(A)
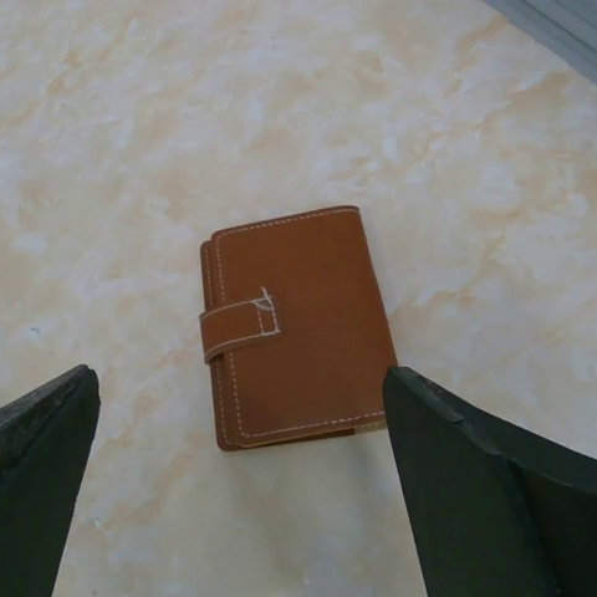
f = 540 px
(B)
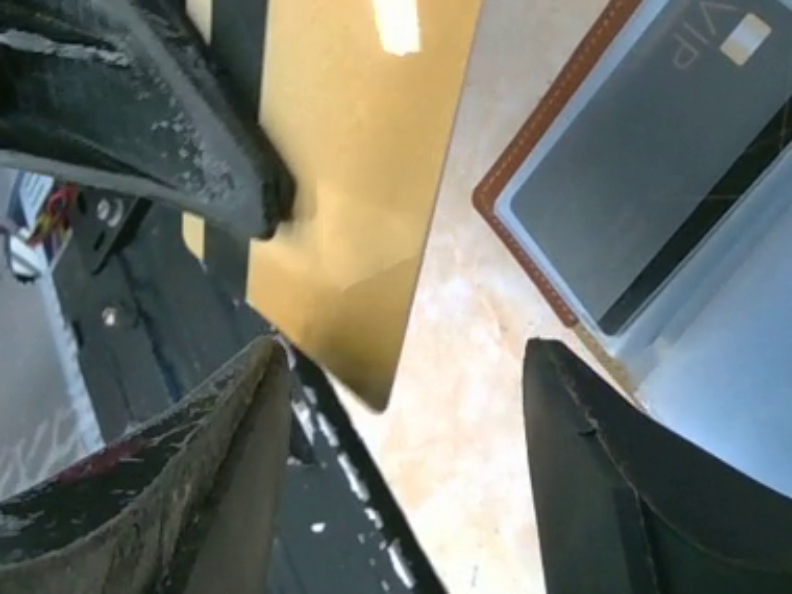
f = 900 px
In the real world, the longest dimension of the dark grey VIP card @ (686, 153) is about 8.5 cm.
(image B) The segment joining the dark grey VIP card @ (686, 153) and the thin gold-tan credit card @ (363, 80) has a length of 12.0 cm.
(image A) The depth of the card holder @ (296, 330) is 22.8 cm.
